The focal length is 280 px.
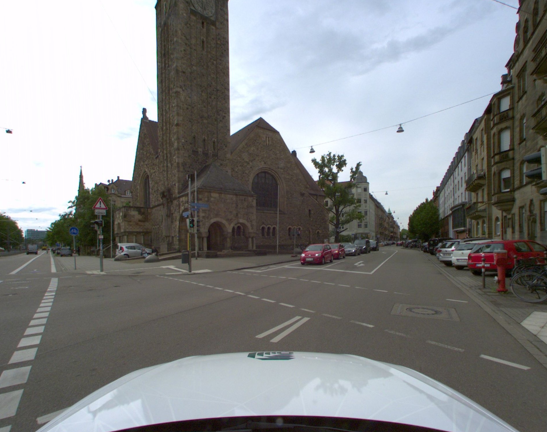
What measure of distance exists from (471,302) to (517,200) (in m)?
24.4

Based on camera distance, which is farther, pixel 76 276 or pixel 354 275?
pixel 76 276

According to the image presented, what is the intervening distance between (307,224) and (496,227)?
24660mm

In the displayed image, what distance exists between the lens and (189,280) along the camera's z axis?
40.3 feet

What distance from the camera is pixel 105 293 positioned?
344 inches

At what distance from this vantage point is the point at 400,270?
1551 cm

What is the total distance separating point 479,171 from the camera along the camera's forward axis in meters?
38.0

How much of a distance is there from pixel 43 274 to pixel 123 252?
14.3 m

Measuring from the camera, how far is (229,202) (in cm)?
2995

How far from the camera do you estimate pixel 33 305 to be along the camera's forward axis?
700 cm

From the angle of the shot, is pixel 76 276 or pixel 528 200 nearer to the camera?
pixel 76 276

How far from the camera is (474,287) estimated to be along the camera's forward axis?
29.7 feet

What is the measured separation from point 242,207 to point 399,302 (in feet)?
82.2

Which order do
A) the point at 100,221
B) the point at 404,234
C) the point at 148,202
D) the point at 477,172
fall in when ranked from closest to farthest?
1. the point at 477,172
2. the point at 148,202
3. the point at 100,221
4. the point at 404,234

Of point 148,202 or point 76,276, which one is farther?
point 148,202

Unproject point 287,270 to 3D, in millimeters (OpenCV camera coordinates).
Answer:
(765, 3160, 16189)

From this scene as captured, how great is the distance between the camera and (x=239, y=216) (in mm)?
30544

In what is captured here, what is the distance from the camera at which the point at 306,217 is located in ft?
155

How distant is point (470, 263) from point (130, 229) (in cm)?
3801

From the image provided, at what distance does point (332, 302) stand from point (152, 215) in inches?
1466

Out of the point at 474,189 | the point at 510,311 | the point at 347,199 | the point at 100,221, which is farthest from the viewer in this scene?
the point at 347,199

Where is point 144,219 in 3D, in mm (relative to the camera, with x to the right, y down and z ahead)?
(-18208, 518, 39008)

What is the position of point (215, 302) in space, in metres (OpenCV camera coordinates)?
(-1.55, 2.24, 7.17)
